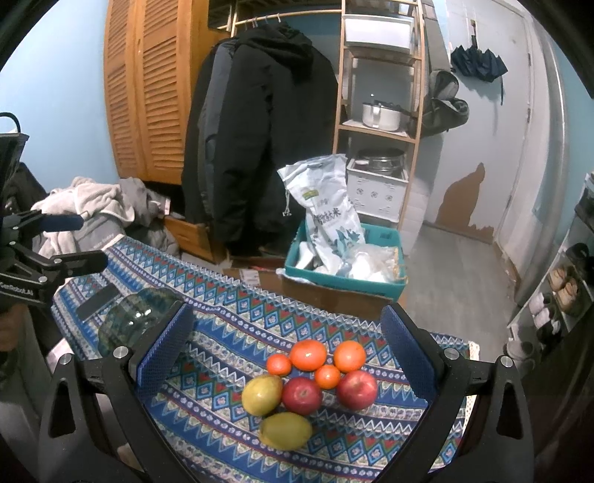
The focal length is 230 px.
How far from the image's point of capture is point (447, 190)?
4.221ft

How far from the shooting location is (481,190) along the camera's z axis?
1.155 meters

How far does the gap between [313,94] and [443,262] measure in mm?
1173

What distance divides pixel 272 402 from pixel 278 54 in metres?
0.878

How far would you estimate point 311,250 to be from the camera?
718 mm

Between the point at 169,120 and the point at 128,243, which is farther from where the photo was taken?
the point at 169,120

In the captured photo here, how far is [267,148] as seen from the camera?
662 mm

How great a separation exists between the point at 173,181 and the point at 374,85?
0.991 metres

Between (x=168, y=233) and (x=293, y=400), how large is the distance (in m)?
1.084

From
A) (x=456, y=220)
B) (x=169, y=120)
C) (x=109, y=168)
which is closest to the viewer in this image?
(x=169, y=120)

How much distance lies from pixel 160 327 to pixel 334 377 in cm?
35.1

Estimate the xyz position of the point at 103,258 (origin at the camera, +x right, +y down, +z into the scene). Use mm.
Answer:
(-148, 15, 140)

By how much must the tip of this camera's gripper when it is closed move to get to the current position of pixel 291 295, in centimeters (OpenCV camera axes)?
(1.2, 13.3, 56.6)

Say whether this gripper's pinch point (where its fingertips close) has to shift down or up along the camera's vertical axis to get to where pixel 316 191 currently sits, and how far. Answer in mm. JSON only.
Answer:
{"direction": "up", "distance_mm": 176}

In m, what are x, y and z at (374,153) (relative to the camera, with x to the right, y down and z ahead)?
(0.348, -0.349, 0.828)

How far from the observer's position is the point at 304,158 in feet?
2.253

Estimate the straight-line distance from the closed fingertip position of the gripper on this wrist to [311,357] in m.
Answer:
0.284

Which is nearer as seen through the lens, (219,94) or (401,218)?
(219,94)

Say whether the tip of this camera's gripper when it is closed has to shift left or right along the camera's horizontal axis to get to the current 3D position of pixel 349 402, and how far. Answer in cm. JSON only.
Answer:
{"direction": "right", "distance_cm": 10.0}

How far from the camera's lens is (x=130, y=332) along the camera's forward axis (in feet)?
1.360

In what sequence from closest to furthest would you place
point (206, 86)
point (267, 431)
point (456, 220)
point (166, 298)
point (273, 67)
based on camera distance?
point (267, 431) → point (166, 298) → point (273, 67) → point (206, 86) → point (456, 220)

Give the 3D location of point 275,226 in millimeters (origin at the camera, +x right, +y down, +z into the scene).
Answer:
(-42, -49, 791)

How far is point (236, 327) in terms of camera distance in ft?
1.454

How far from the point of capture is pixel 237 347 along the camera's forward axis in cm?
40.9

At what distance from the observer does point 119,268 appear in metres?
0.580

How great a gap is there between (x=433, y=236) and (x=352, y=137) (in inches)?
38.04
